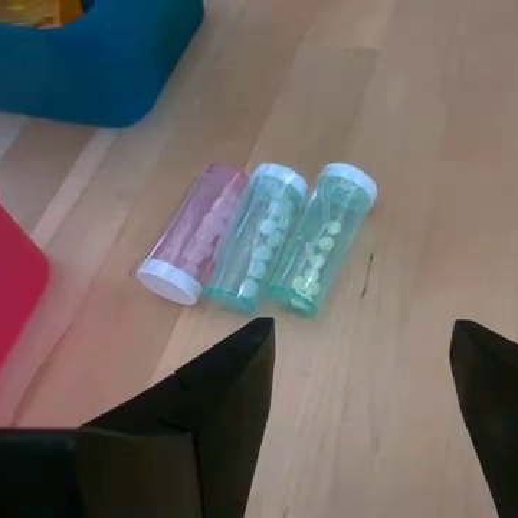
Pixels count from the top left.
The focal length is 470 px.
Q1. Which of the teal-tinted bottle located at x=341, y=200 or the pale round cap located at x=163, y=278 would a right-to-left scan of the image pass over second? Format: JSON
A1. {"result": "the pale round cap"}

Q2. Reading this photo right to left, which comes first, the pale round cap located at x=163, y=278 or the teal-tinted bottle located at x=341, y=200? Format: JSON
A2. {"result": "the teal-tinted bottle"}

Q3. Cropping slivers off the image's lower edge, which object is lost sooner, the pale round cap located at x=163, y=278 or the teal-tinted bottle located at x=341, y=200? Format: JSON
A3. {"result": "the pale round cap"}

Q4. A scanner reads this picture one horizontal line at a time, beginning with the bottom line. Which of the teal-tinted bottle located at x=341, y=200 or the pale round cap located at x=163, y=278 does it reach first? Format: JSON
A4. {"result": "the pale round cap"}

